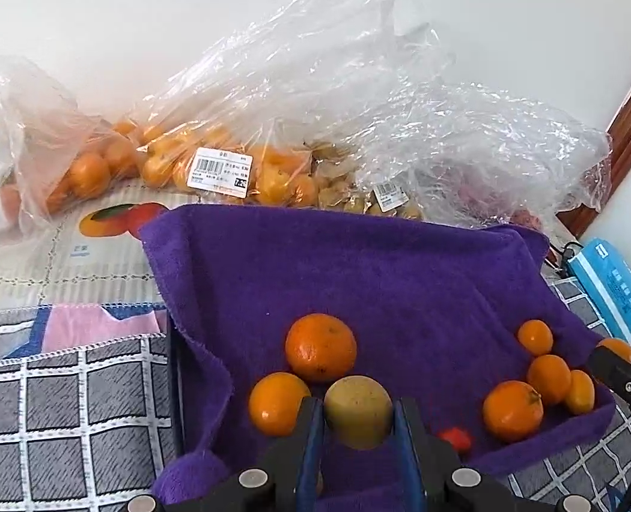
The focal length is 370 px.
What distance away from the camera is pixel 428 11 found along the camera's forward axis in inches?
13.26

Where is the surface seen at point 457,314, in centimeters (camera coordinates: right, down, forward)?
(11.7, 4.6, 28.6)

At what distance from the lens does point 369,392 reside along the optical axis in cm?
11.2

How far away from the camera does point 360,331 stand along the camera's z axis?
0.249 metres

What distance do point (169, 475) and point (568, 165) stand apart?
336 millimetres

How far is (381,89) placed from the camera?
1.098 feet

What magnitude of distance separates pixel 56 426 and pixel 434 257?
0.321 metres

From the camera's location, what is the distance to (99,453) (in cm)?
14.5

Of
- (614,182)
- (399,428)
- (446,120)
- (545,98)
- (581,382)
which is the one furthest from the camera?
(614,182)

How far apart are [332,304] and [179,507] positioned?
20.1 cm

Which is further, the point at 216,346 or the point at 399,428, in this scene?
the point at 216,346

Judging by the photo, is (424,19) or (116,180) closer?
(116,180)

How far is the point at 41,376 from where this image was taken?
6.49 inches

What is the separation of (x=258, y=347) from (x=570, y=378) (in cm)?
23.3

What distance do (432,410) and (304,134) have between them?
0.264 metres

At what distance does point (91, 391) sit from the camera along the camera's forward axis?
0.169m

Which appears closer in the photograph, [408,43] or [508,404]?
[508,404]

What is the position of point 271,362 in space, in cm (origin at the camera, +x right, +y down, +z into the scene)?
(-2.7, 6.3, 21.3)

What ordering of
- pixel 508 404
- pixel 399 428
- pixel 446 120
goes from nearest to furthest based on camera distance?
pixel 399 428 → pixel 508 404 → pixel 446 120

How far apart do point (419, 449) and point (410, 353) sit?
0.170m

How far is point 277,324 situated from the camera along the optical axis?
23.6 cm

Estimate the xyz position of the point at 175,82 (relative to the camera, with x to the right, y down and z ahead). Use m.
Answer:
(-0.131, -0.164, 0.298)

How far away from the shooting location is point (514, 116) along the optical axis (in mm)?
271
